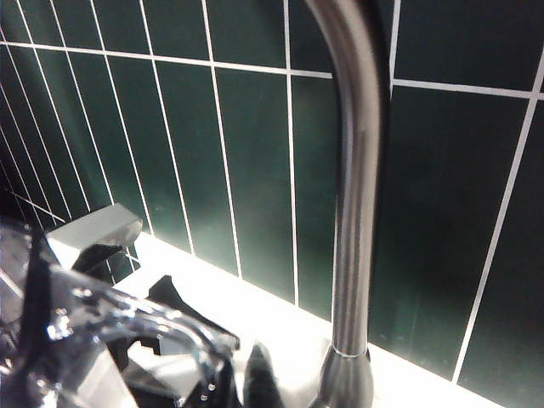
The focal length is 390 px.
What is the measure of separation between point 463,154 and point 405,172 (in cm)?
3.9

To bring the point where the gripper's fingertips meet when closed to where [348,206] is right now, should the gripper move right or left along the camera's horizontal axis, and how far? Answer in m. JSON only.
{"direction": "right", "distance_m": 0.045}

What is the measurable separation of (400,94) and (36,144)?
591 mm

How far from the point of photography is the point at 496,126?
0.719 ft

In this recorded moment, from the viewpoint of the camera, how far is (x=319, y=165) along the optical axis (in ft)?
1.00

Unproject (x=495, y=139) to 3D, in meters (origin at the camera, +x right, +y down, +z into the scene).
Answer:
(0.126, -0.036, 0.223)

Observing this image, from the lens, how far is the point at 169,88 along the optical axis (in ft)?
1.21

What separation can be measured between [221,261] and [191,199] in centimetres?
8.1

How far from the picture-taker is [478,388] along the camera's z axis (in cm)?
31.0

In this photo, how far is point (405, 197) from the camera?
0.896ft

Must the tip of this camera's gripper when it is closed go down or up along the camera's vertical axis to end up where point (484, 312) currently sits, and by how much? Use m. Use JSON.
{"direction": "down", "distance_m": 0.041}

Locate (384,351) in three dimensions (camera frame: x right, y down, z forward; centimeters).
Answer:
(9.8, 13.5, 35.3)

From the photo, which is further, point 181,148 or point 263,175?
point 181,148

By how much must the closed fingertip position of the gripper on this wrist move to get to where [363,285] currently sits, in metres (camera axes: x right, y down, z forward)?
(0.058, 0.009, 0.123)

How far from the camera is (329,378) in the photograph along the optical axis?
26.7cm

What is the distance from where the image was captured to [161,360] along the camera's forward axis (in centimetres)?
41.9

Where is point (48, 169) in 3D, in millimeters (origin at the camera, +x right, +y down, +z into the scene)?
(-373, -54, 634)

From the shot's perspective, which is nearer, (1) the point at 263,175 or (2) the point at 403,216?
(2) the point at 403,216

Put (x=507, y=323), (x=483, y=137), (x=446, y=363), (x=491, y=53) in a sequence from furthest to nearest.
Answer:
1. (x=446, y=363)
2. (x=507, y=323)
3. (x=483, y=137)
4. (x=491, y=53)

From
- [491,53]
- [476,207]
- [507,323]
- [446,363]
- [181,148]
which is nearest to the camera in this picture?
[491,53]

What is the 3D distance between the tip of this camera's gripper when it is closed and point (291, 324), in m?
0.32

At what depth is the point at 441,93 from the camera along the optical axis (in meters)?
0.23

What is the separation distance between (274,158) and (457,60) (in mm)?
157

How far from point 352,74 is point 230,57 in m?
0.18

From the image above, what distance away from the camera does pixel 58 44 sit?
45.1 centimetres

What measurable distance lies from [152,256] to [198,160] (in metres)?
0.20

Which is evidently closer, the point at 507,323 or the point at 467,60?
the point at 467,60
